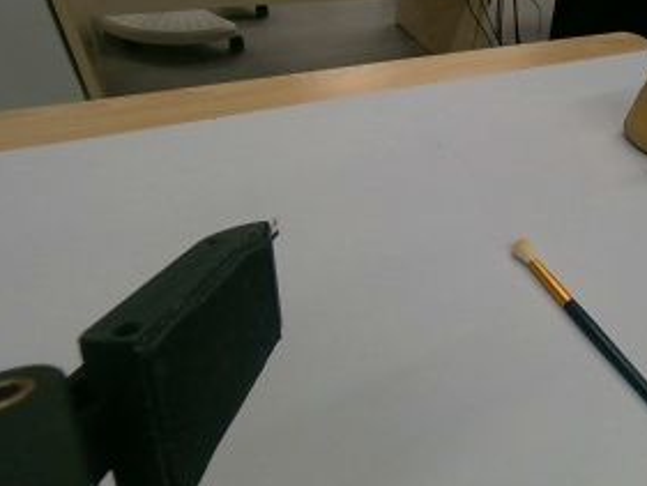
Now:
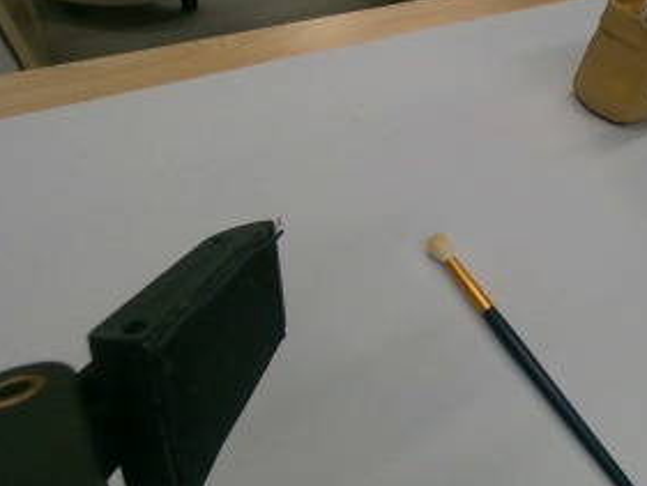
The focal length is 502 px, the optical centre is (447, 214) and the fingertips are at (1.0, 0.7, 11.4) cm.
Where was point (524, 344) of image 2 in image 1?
[604, 332]
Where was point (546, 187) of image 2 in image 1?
[606, 209]
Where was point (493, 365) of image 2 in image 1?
[576, 347]
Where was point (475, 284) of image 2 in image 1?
[556, 281]
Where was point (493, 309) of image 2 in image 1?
[574, 302]
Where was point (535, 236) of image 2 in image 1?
[601, 247]
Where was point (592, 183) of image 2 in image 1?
[646, 207]
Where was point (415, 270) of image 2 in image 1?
[502, 269]
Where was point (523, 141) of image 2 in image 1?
[583, 171]
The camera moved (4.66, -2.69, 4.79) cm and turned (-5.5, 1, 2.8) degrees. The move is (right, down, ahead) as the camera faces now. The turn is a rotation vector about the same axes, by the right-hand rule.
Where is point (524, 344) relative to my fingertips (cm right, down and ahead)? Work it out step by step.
Same point in image 1: (604, 332)
Lens distortion: small
With the camera's turn undone = (604, 332) rotated by (5.5, -1, -2.8) degrees = (596, 274)
Parallax in x = 596 - 524 = 72 px
Pixels from centre = 596 - 447 = 149 px
Depth = (focal length · move right - pixels from centre · move ahead) / parallax = (502 · 4.66 - 149 · 4.79) / 72 = (2339.32 - 713.71) / 72 = 1625.61 / 72 = 22.6 cm
Right of the camera = (x - centre x) · depth / focal length = (524 - 447) · 22.6 / 502 = 3.5 cm
Down from the camera = (y - centre y) · depth / focal length = (344 - 214) · 22.6 / 502 = 5.9 cm
Offset = (right, down, depth) - fingertips = (3.5, 5.9, 22.6) - (1.0, 0.7, 11.4) = (2.5, 5.2, 11.2) cm
Would closing now pinch that exact spot? no
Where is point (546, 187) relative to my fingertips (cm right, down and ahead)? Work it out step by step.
Same point in image 1: (606, 209)
Lens distortion: small
With the camera's turn undone = (606, 209) rotated by (5.5, -1, -2.8) degrees = (596, 153)
Parallax in x = 596 - 546 = 50 px
Pixels from centre = 596 - 447 = 149 px
Depth = (focal length · move right - pixels from centre · move ahead) / parallax = (502 · 4.66 - 149 · 4.79) / 50 = (2339.32 - 713.71) / 50 = 1625.61 / 50 = 32.5 cm
Right of the camera = (x - centre x) · depth / focal length = (546 - 447) · 32.5 / 502 = 6.4 cm
Down from the camera = (y - centre y) · depth / focal length = (187 - 214) · 32.5 / 502 = -1.7 cm
Offset = (right, down, depth) - fingertips = (6.4, -1.7, 32.5) - (1.0, 0.7, 11.4) = (5.4, -2.4, 21.1) cm
Would closing now pinch that exact spot? no
